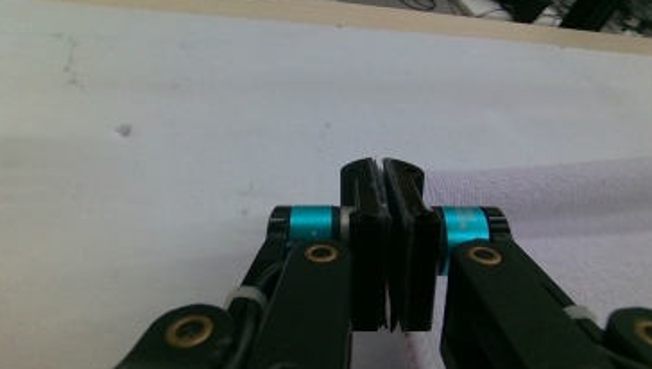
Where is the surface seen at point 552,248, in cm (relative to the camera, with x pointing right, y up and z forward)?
(9.9, -2.8, 16.6)

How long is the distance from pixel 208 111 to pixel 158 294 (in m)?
0.083

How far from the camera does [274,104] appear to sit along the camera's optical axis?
18.3 centimetres

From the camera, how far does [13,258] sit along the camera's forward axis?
115 millimetres

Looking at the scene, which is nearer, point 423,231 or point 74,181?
point 423,231

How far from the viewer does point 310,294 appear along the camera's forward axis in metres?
0.062

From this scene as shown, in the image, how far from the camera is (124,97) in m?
0.165

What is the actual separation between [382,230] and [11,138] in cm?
13.9

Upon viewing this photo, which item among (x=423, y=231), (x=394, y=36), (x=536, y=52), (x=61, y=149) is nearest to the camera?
(x=423, y=231)

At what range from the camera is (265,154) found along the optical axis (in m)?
0.163

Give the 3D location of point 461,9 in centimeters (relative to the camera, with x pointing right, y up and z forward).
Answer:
(69.4, 89.7, 194.2)

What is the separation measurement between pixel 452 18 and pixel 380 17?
78mm

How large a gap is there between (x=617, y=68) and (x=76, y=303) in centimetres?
39.6

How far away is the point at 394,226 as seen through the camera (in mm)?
84

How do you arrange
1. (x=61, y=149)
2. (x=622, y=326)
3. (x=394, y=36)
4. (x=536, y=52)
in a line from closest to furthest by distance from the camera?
1. (x=622, y=326)
2. (x=61, y=149)
3. (x=394, y=36)
4. (x=536, y=52)

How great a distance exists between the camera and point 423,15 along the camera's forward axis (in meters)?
0.325

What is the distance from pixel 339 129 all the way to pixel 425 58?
10.3 centimetres

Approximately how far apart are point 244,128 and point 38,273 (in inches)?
3.46

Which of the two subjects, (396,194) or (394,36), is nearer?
(396,194)

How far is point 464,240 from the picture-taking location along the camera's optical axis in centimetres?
7.5

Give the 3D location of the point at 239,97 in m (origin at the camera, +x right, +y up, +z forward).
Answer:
(-0.040, 0.041, 0.181)

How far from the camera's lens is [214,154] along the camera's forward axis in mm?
156

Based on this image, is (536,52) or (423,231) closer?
(423,231)
